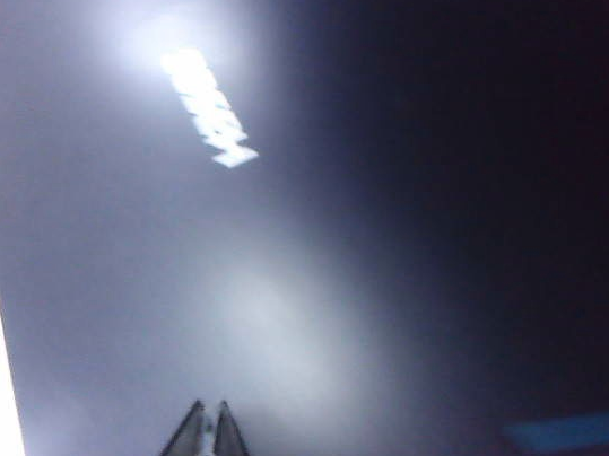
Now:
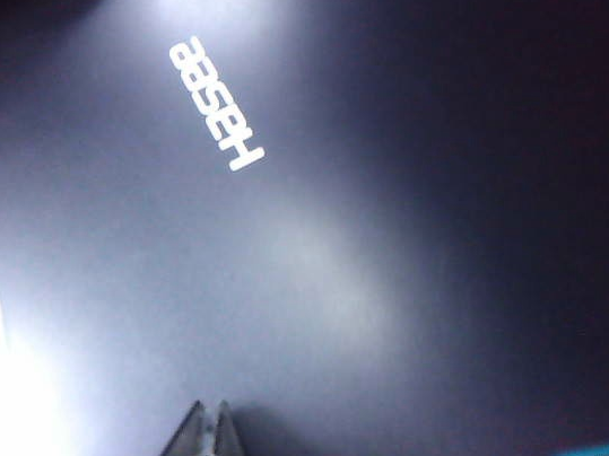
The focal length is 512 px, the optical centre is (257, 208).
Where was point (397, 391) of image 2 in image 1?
[395, 387]
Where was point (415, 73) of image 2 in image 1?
[415, 99]
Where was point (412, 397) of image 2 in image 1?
[409, 393]
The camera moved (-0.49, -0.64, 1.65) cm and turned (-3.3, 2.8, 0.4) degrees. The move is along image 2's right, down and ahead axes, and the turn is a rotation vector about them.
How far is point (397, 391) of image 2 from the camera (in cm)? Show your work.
Match in image 1: (395, 387)
Lens distortion: small
Without the rotation = (395, 387) rotated by (3.3, -2.8, -0.4) degrees = (367, 352)
Shift in y = 352 - 391 = -39 px
Pixels from centre = 352 - 208 = 144 px
Depth = (focal length * move down - pixels from centre * move ahead) / shift = (512 * (-0.64) - 144 * 1.65) / (-39) = (-327.68 - 237.6) / (-39) = -565.28 / (-39) = 14.5 cm
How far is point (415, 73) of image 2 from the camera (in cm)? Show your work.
Match in image 1: (415, 99)
Lens distortion: small
Without the rotation = (415, 99) rotated by (3.3, -2.8, -0.4) degrees = (389, 68)
Shift in x = 389 - 415 = -26 px
Pixels from centre = 389 - 257 = 132 px
Depth = (focal length * move right - pixels from centre * move ahead) / shift = (512 * (-0.49) - 132 * 1.65) / (-26) = (-250.88 - 217.8) / (-26) = -468.68 / (-26) = 18.0 cm
